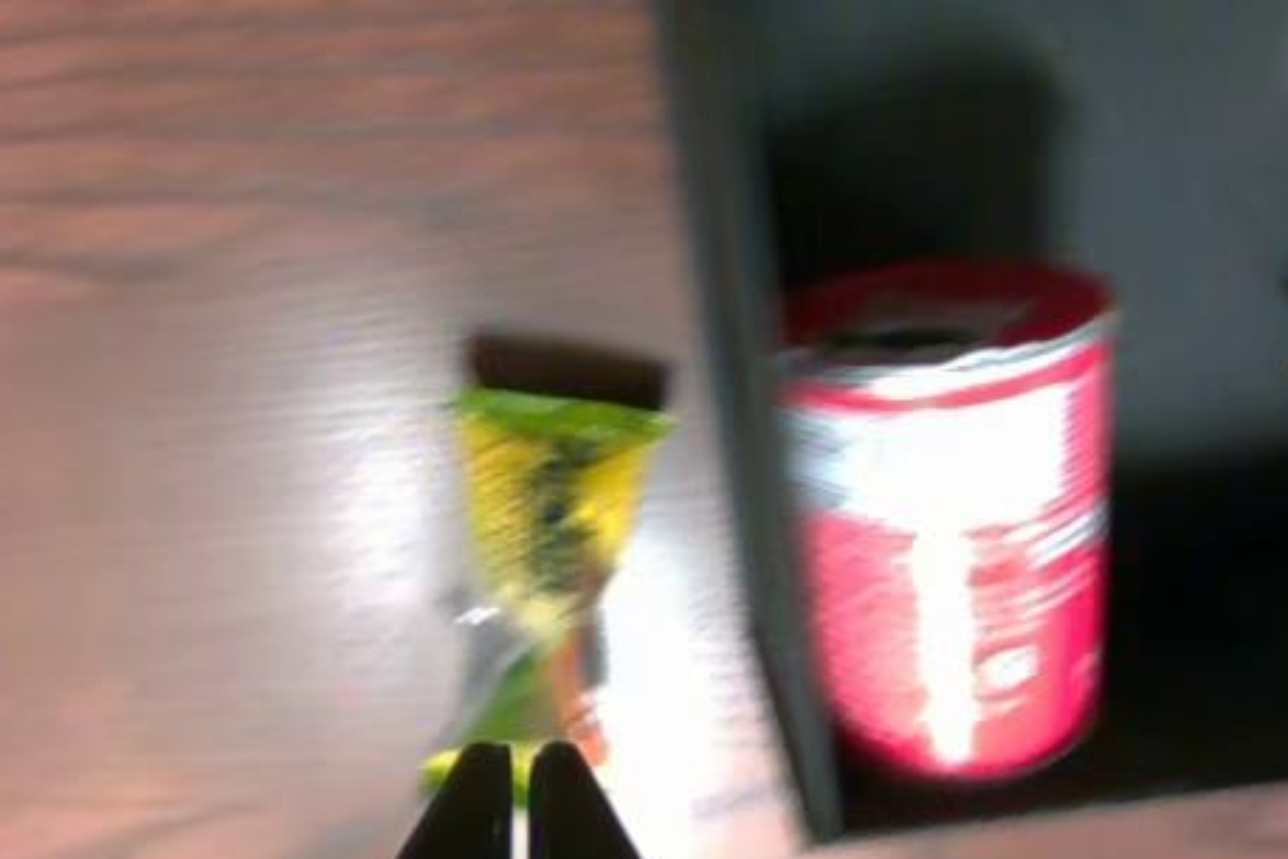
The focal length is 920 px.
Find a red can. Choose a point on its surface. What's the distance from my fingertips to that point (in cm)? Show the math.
Where the fingertips would meet: pixel (506, 787), depth ~ 9.5 cm
Red can: pixel (948, 353), depth ~ 16.5 cm
Ahead = object depth - fingertip depth = 16.5 - 9.5 = 7.0 cm
Right of the fingertips ~ 7.9 cm
Down from the fingertips ~ -5.4 cm
Distance = sqrt(ahead**2 + right**2 + down**2) = sqrt(7.0**2 + 7.9**2 + (-5.4)**2) = 11.9 cm
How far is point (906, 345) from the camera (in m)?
0.173
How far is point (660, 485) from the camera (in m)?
0.251
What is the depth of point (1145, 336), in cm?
22.2
